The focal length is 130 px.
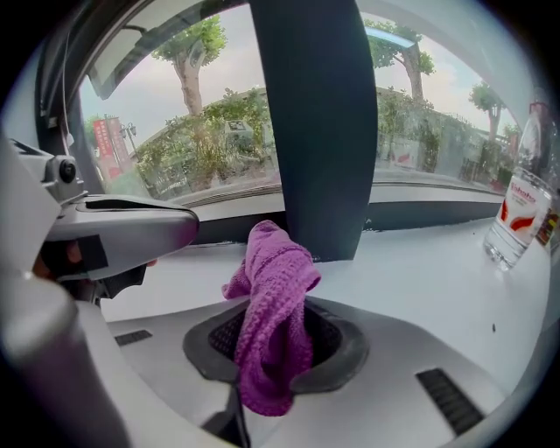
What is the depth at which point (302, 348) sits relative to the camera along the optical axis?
2.57 inches

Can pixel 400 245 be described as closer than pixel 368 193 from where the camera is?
No

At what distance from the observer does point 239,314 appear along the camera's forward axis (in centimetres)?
7.2

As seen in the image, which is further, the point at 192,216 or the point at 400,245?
the point at 400,245

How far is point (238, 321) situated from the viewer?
0.070 meters

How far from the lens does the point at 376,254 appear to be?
0.148 meters

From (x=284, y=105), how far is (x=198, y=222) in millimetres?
102

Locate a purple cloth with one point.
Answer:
(273, 281)

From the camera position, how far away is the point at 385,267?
0.131 metres

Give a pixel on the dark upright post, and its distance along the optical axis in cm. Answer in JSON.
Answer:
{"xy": [315, 132], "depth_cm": 7.7}

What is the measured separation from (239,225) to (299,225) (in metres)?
0.098

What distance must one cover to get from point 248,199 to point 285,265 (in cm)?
16.8

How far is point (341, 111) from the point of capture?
0.215ft

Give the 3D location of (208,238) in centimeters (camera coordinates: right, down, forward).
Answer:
(-11.7, 1.8, 20.3)

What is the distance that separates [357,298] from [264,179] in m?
0.225

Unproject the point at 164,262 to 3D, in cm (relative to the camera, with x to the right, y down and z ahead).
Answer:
(-21.3, 6.6, 19.6)

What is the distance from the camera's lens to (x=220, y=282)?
0.154 meters

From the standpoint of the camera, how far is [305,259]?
0.295ft

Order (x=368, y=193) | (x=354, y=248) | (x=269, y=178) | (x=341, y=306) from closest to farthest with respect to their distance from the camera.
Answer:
(x=341, y=306) < (x=368, y=193) < (x=354, y=248) < (x=269, y=178)
